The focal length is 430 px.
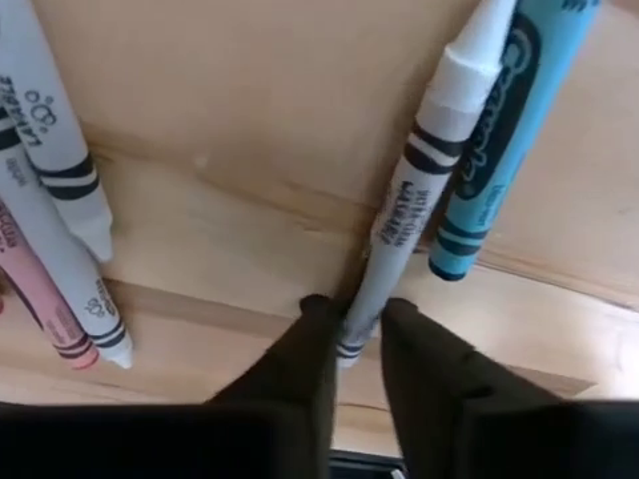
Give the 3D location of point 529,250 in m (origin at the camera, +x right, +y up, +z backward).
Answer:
(0.043, -0.002, -0.087)

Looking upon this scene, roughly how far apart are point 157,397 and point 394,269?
0.10m

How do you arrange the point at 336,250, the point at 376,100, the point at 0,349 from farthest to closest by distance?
the point at 0,349 > the point at 336,250 > the point at 376,100

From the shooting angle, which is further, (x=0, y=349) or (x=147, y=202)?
(x=0, y=349)

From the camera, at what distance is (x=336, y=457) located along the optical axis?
19.3 cm

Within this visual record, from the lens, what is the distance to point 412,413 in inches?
3.08

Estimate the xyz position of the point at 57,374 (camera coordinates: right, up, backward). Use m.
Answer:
(-0.081, -0.042, -0.133)

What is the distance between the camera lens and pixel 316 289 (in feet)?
0.32

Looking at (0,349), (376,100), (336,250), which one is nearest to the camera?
(376,100)

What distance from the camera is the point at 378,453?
18.7 centimetres

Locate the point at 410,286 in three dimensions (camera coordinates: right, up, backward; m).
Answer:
(0.020, -0.011, -0.096)

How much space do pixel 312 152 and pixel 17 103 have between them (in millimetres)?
42

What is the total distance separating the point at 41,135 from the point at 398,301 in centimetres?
7.5

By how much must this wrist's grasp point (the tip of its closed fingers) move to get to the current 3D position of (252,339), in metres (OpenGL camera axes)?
(-0.029, -0.008, -0.006)

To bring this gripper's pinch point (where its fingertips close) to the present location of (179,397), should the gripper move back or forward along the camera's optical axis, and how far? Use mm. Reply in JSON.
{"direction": "forward", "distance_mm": 36}

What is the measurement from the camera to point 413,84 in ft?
0.20

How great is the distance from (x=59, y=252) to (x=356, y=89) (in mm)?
64

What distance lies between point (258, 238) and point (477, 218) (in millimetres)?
41

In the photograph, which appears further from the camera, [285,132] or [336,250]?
[336,250]

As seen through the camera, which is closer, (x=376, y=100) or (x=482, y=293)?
(x=376, y=100)

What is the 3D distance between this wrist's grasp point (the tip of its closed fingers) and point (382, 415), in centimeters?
6.6

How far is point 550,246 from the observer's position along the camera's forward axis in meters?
0.09

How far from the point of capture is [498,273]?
0.09 metres

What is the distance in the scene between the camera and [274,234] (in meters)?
0.08

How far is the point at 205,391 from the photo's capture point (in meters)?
0.14

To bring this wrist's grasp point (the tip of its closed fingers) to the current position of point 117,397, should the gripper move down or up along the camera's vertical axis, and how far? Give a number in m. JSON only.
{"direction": "down", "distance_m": 0.035}
